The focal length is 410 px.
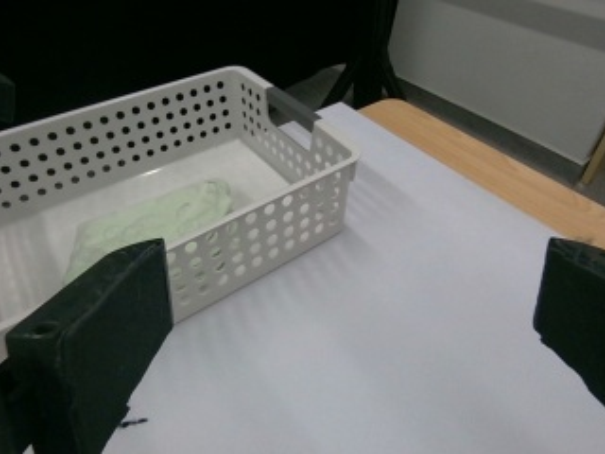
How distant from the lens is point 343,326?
0.975ft

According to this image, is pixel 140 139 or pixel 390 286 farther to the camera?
pixel 140 139

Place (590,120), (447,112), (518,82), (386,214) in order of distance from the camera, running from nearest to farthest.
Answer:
(386,214), (590,120), (518,82), (447,112)

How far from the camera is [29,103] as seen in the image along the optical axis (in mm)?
981

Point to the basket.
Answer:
(318, 161)

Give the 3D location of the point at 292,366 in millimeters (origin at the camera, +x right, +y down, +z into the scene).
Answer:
(-7, 94, 277)

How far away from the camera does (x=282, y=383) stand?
0.269 m

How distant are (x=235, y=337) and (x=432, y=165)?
269 millimetres

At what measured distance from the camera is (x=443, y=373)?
268 millimetres

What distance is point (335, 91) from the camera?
1.425m

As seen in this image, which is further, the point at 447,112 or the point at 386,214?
the point at 447,112

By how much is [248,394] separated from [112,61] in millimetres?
998

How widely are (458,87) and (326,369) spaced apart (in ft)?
4.880

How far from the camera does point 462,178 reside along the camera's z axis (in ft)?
1.350

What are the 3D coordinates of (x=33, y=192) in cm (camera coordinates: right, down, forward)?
(-24.5, -3.2, 38.0)

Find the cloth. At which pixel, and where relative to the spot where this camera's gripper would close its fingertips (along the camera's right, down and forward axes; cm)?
(157, 220), offset (-13.8, -1.2, 24.8)

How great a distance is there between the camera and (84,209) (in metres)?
0.399

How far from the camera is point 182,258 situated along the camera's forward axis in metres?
0.265

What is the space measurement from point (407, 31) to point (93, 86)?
1.137 meters
